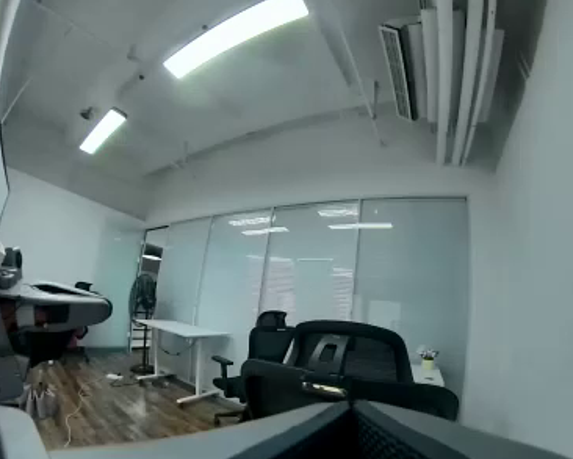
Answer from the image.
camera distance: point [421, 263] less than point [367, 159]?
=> Yes
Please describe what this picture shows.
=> The picture shows an office with black mesh chairs, white tables, a dark wooden floor, glass partition panels and bright ceiling lights.
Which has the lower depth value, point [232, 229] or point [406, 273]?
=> Point [406, 273]
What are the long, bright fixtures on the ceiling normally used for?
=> Lighting the room
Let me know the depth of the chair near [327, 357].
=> 0.54 m
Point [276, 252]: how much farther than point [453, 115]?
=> 1.23 m
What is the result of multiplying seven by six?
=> Seven multiplied by six equals forty-two.
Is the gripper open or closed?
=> It cannot be clearly determined
